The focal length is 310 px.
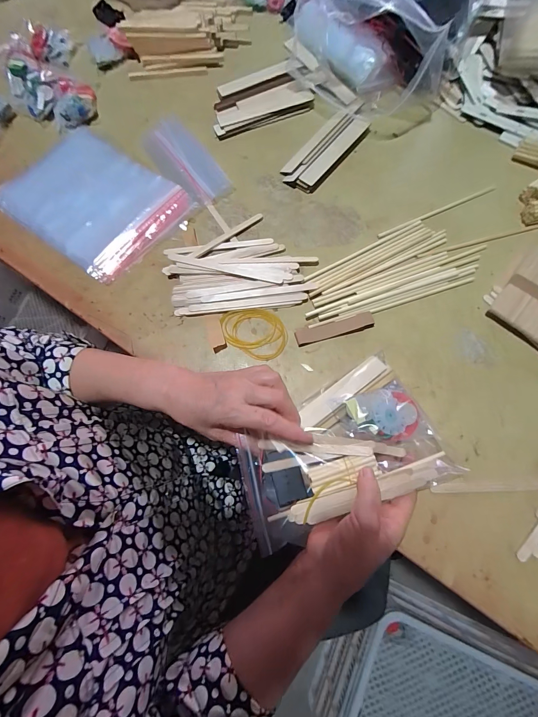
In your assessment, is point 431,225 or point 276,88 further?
point 276,88

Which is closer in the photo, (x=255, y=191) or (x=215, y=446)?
(x=255, y=191)

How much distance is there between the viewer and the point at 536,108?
0.47 m

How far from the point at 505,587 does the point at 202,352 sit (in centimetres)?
41.5

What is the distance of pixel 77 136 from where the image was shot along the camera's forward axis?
518 millimetres

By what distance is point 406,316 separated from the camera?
0.40 m

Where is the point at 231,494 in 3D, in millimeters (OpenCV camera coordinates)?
(-64, 235, 525)

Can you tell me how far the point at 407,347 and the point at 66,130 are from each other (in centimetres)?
65.8

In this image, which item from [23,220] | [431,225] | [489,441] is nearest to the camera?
[489,441]

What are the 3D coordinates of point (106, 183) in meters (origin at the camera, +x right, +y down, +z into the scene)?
(-0.250, -0.268, 0.482)

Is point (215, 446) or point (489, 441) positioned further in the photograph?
point (215, 446)

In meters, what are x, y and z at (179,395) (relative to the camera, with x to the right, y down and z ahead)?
(-0.096, 0.041, 0.330)

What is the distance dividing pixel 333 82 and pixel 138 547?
2.394ft

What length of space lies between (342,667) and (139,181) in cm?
113.5

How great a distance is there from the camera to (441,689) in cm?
86.7

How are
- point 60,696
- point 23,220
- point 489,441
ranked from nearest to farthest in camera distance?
1. point 60,696
2. point 489,441
3. point 23,220

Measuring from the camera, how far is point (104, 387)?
0.36 metres

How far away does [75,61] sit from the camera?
57.1 cm

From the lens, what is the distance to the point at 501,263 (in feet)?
1.36

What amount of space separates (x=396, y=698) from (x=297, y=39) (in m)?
1.61

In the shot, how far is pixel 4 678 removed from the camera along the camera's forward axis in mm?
172

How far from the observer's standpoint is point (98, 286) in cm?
43.7

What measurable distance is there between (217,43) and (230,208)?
349mm
